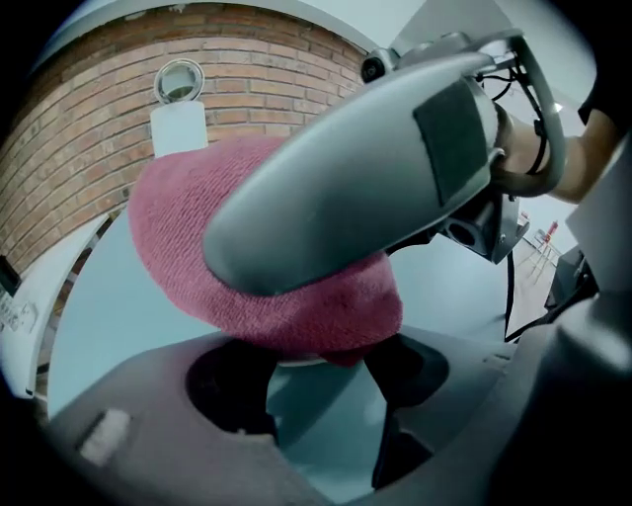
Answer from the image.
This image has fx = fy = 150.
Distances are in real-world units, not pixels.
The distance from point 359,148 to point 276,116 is 27 inches.
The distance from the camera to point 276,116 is 19 inches.
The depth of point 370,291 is 3 inches.
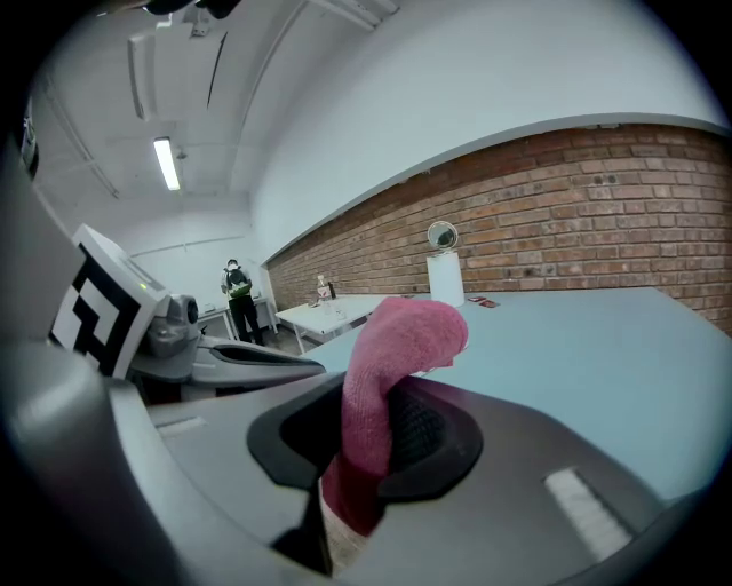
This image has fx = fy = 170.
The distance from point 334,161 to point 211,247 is 133 inches.
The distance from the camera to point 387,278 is 47 inches.
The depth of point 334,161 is 43 inches.
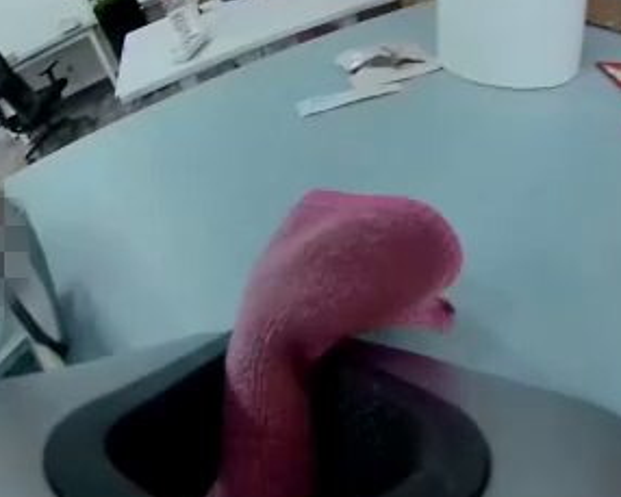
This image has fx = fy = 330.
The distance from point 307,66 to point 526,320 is 13 inches.
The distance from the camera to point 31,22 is 85 inches.
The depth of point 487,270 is 6 inches.
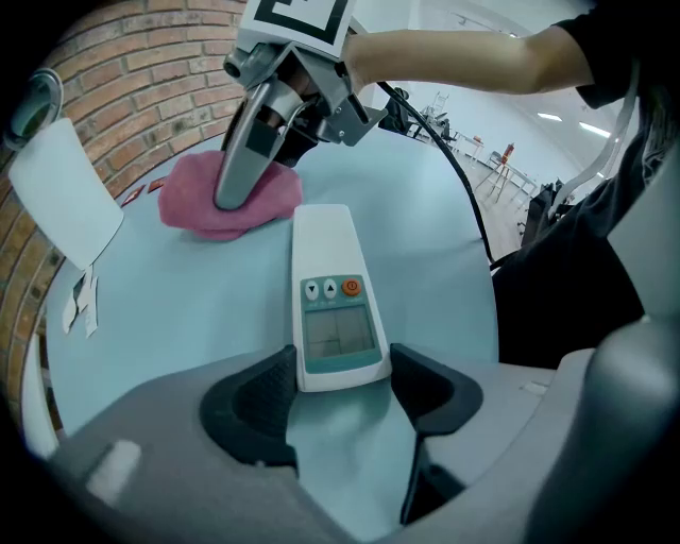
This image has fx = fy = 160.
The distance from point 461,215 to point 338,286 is 10 inches.
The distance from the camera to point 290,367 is 3 inches.
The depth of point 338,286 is 4 inches.
